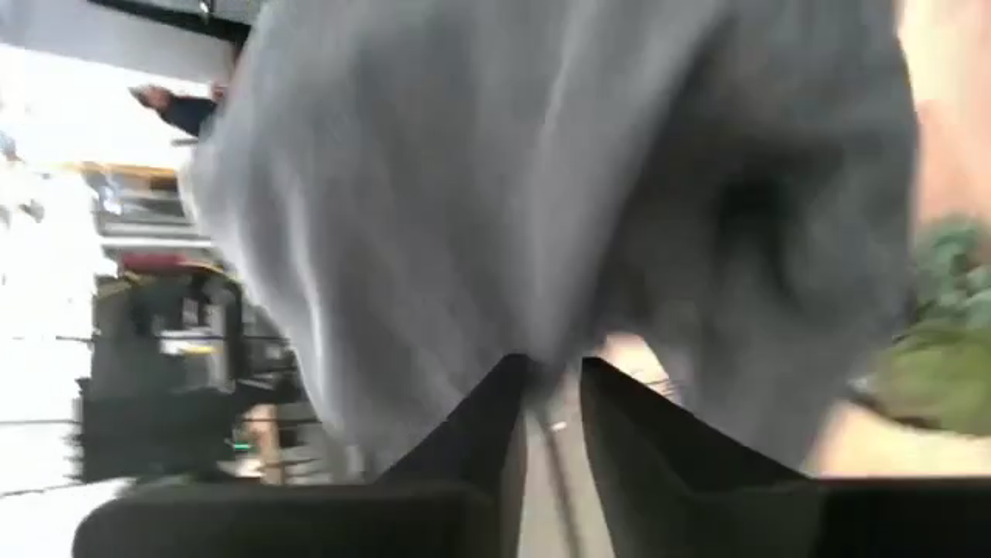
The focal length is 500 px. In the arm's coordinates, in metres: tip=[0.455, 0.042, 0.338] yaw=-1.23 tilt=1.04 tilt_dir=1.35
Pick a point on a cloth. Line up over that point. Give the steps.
Cloth: pixel (497, 179)
Going straight down, the gripper lands at: (937, 357)
Offset right in the image: about -0.003 m
Offset up in the image: about 0.042 m
Image right, in the arm's axes = (cos(yaw), sin(yaw)) = (cos(-1.23), sin(-1.23)) = (0.334, -0.942)
Image up, in the arm's axes = (-sin(yaw), cos(yaw)) = (0.942, 0.334)
Move = offset right * image right + offset up * image up = -0.003 * (0.334, -0.942) + 0.042 * (0.942, 0.334) = (0.039, 0.017) m
New position = tip + move = (0.455, 0.042) + (0.039, 0.017) = (0.494, 0.059) m
Length of the move = sqrt(0.039^2 + 0.017^2) = 0.043 m
Lined up before the move (within 0.02 m)? 0.043 >= 0.02, so no
